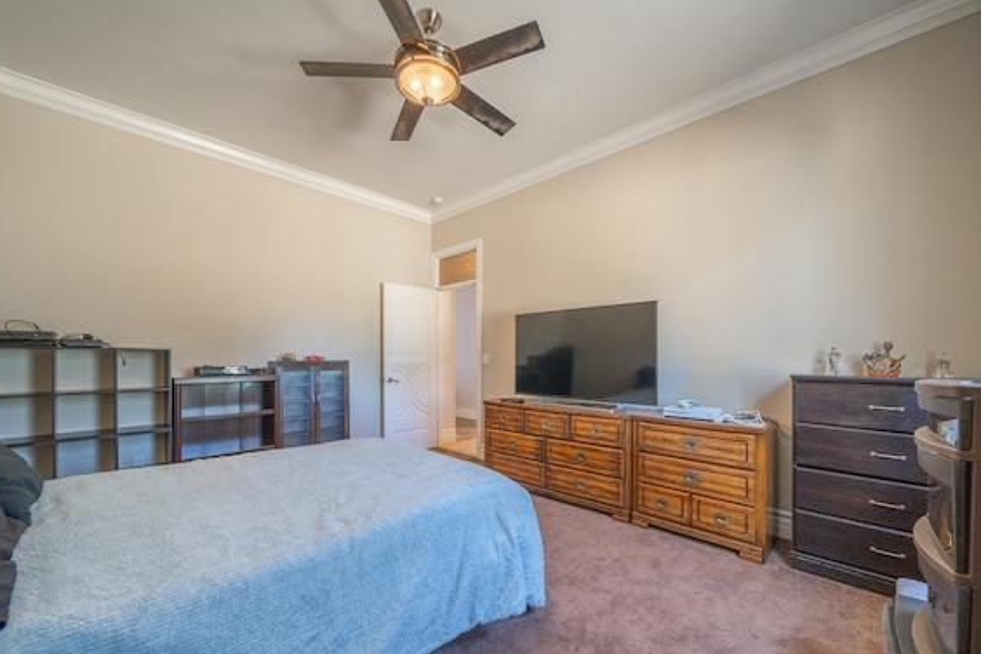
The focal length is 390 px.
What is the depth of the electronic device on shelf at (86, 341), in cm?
270.9
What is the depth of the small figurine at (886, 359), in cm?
214.6
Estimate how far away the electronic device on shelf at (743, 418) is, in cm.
243.3
